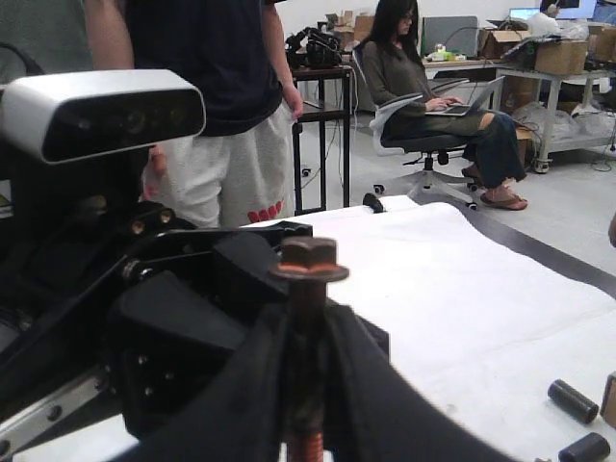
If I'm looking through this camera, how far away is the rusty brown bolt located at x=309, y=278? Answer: Roughly 11 cm.
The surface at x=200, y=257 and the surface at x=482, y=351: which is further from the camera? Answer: Probably the surface at x=482, y=351.
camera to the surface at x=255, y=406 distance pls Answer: 7 cm or so.
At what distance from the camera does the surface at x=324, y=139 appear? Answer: The camera is 248 cm from the surface at x=324, y=139.
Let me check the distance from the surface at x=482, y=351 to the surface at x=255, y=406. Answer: Looks like 44 cm.
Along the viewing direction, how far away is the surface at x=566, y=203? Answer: Somewhere near 279 cm.
